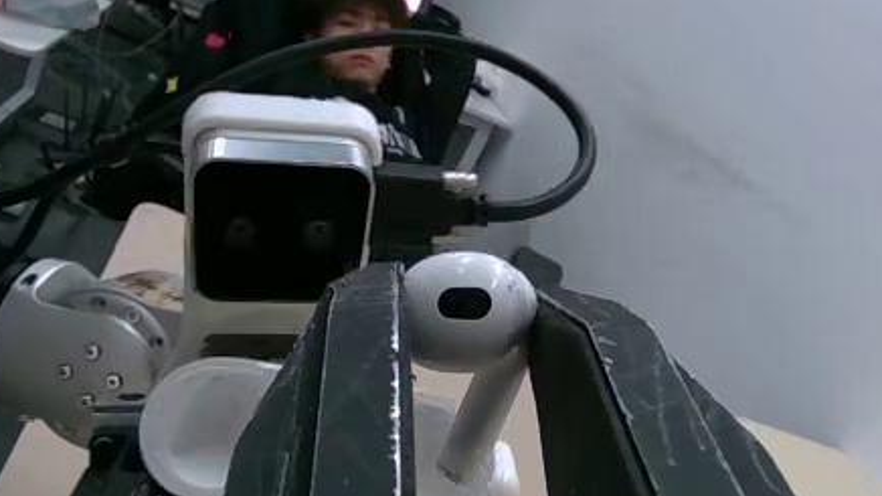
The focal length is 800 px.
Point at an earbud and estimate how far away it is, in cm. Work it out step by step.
Location: (470, 304)
Opposite edges: (470, 254), (470, 369)
Apparent size = 369 − 254 = 115 px
True size ≈ 1.4 cm
Distance from the camera = focal length × true size ÷ apparent size = 800 × 1.4 ÷ 115 = 9.7 cm
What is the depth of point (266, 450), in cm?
6.5
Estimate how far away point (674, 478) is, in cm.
6.2
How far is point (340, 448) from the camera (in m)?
0.063
